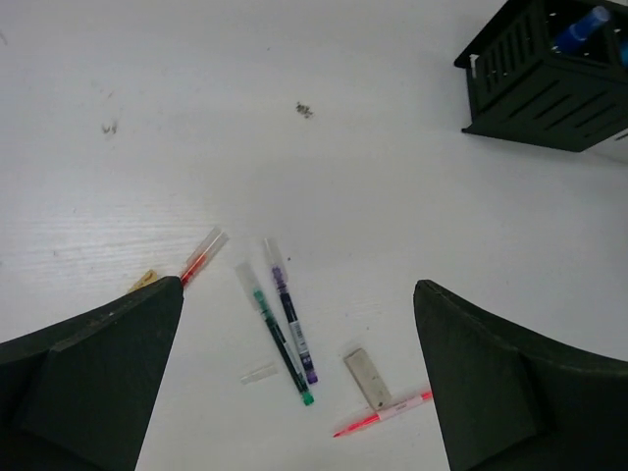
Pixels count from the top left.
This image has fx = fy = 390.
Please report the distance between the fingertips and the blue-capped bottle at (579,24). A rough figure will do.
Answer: It measures 42 cm.
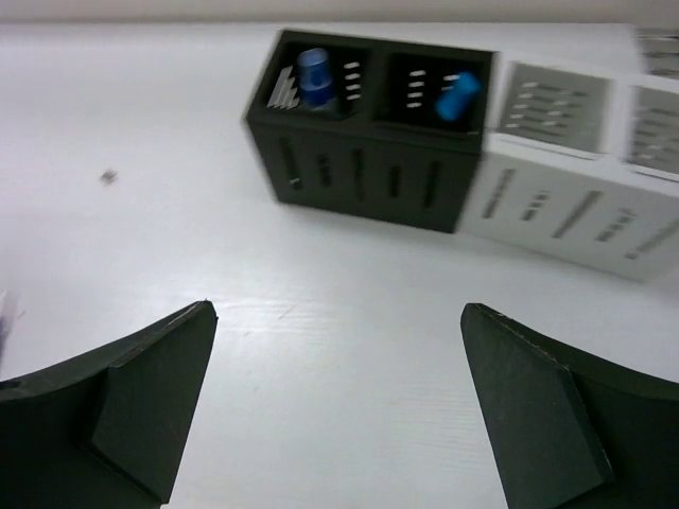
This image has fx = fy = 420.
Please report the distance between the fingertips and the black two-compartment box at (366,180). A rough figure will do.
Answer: It measures 23 cm.
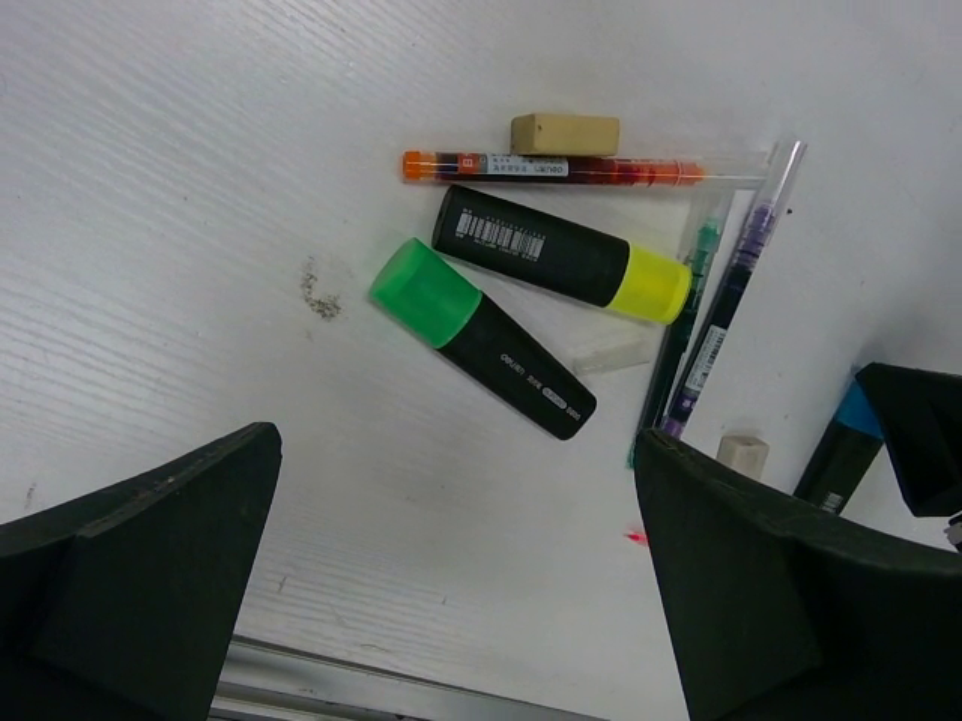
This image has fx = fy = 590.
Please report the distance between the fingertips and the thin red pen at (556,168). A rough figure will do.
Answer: It measures 11 cm.
